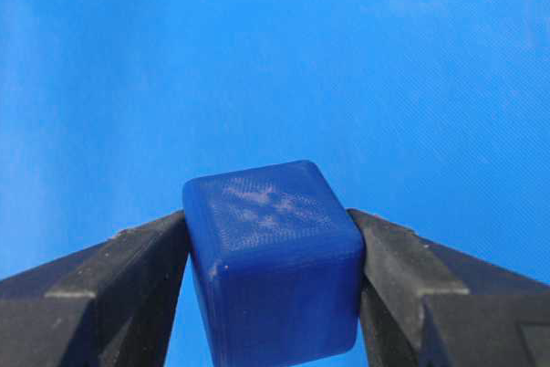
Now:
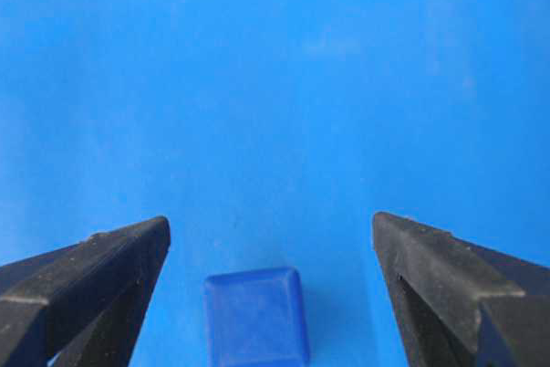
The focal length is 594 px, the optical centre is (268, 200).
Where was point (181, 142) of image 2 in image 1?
[243, 92]
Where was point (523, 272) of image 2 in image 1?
on the gripper
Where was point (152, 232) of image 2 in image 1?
on the gripper
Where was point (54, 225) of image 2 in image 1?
[92, 167]
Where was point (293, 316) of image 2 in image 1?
hidden
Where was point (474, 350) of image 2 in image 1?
on the gripper
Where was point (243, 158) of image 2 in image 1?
[311, 117]
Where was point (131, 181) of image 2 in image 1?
[184, 128]
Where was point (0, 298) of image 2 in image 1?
on the gripper
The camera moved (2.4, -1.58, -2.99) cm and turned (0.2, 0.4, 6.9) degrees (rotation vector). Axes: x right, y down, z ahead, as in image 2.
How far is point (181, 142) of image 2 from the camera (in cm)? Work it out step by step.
Same point in image 1: (243, 92)
Lens distortion: small
Without the rotation = (243, 92) rotated by (-0.2, -0.4, -6.9) degrees = (226, 98)
Disparity in x = 226 - 181 = 45 px
Pixels from centre = 226 - 268 = -42 px
Depth = (focal length · move right - pixels from centre · move ahead) / disparity = (594 · 2.4 - (-42) · (-2.99)) / 45 = (1425.6 - 125.58) / 45 = 1300.02 / 45 = 28.9 cm
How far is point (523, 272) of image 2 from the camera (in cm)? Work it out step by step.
Same point in image 1: it moves with the camera, so can't triangulate
Estimated depth ≈ 10.5 cm
